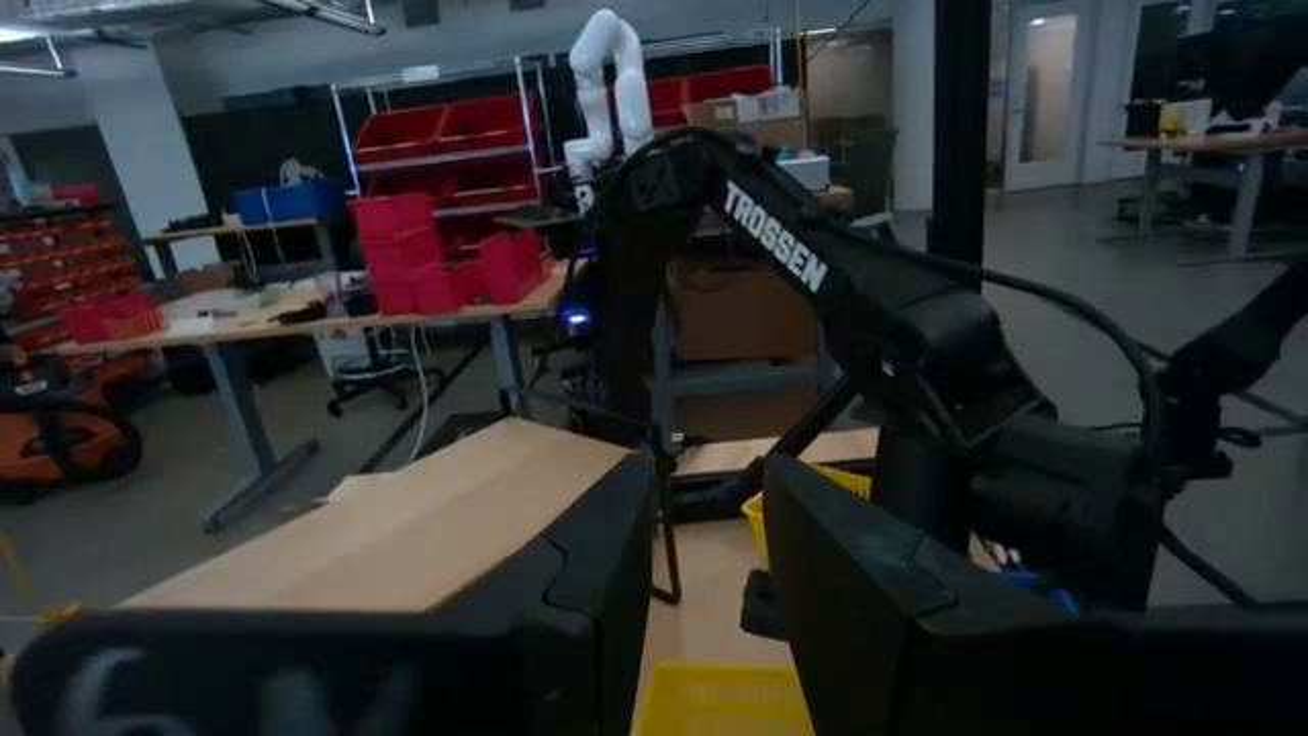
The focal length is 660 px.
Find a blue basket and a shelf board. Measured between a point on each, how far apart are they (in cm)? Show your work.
Blue basket: at (311, 201), depth: about 363.6 cm
Shelf board: at (505, 150), depth: about 382.6 cm
Difference across the image: about 108.9 cm
Depth difference = 382.6 - 363.6 = 19.0 cm
Total distance = sqrt(difference across the image^2 + depth difference^2) = sqrt(108.9^2 + 19.0^2) = 110.5 cm
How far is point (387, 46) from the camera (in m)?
4.82
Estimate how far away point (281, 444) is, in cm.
323.2
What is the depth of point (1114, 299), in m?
3.84
